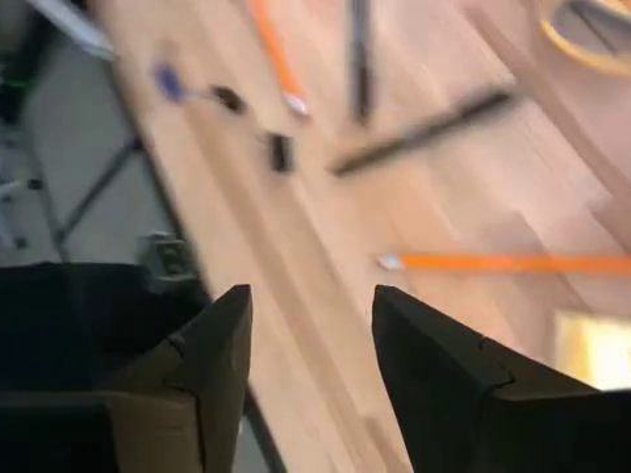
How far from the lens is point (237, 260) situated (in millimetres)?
409

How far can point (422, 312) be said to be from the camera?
0.09 m

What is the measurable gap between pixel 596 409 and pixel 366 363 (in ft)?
0.99

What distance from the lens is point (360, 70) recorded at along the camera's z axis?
336 millimetres

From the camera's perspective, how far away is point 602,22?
257 mm

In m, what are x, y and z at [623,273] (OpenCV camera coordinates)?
(0.172, 0.021, 0.254)

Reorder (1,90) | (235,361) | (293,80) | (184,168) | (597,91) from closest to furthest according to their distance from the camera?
(235,361) < (597,91) < (293,80) < (184,168) < (1,90)

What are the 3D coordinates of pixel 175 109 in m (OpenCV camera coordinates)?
(-0.154, -0.139, 0.457)

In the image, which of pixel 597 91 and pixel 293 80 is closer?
pixel 597 91

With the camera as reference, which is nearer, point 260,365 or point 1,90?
point 260,365

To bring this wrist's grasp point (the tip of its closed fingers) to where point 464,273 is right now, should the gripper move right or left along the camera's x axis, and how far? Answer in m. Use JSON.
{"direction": "right", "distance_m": 0.099}

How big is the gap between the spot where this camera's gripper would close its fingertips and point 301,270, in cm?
26.1

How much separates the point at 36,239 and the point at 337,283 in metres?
2.55

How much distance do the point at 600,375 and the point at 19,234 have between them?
2.93m

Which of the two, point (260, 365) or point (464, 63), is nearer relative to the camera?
point (464, 63)

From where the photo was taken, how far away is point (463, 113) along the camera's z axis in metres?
0.30

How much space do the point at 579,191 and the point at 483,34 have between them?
0.12m

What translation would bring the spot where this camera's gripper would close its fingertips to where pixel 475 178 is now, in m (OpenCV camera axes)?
(0.105, -0.057, 0.185)

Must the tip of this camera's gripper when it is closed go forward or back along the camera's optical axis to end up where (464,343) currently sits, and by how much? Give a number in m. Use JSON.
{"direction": "back", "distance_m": 0.033}

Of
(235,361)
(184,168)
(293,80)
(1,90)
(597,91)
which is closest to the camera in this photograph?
(235,361)

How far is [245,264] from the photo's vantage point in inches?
15.91

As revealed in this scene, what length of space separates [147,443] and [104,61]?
2.008 feet

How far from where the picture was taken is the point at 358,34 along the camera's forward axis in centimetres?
33.7

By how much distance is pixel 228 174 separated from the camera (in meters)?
0.41

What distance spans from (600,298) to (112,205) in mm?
2021

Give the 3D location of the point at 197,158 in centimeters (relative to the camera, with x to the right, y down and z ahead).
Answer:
(-12.3, -8.2, 43.9)

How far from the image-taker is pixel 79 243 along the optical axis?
2091 mm
